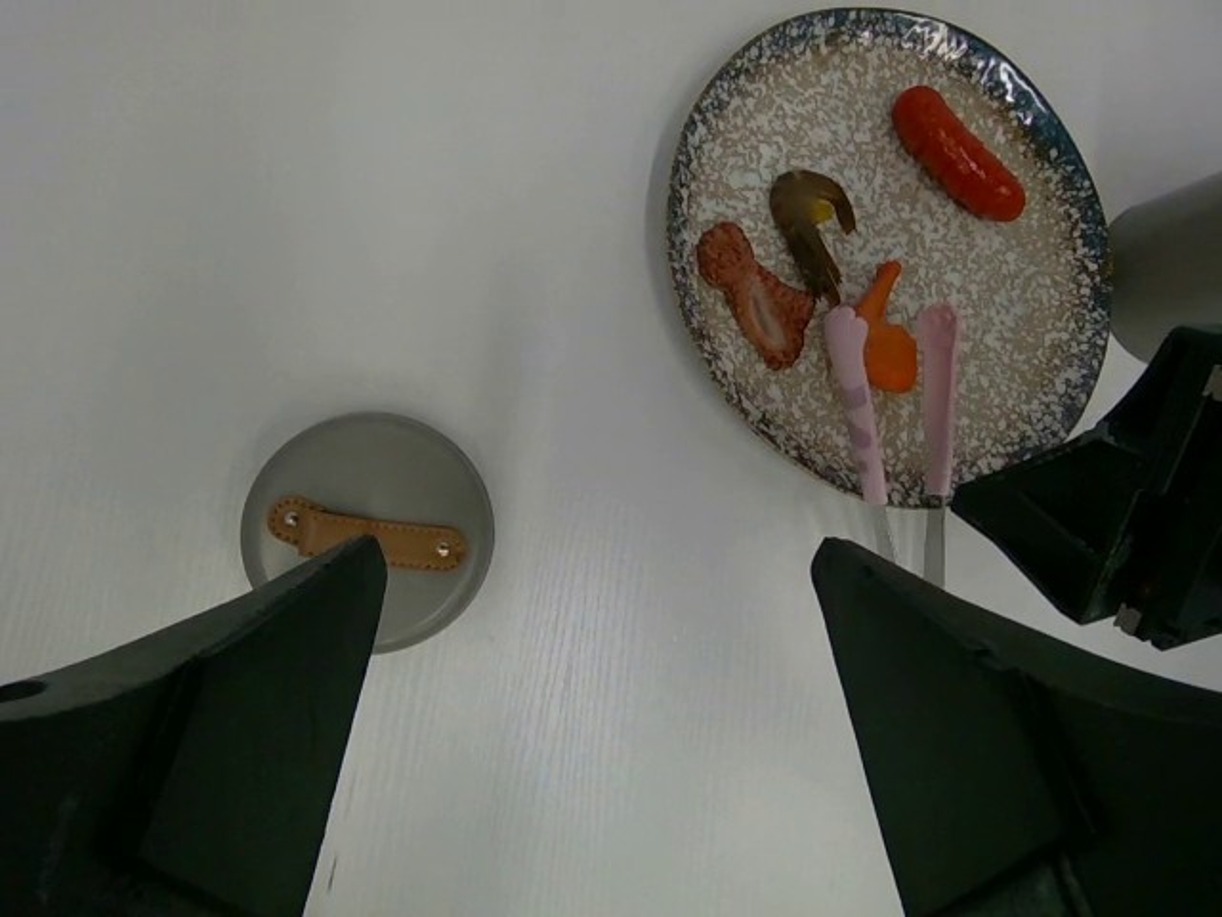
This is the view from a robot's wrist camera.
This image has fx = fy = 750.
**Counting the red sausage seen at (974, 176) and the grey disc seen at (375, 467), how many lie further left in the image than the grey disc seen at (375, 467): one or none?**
None

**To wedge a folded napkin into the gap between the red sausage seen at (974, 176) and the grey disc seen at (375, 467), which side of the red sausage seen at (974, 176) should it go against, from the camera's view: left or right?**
Left

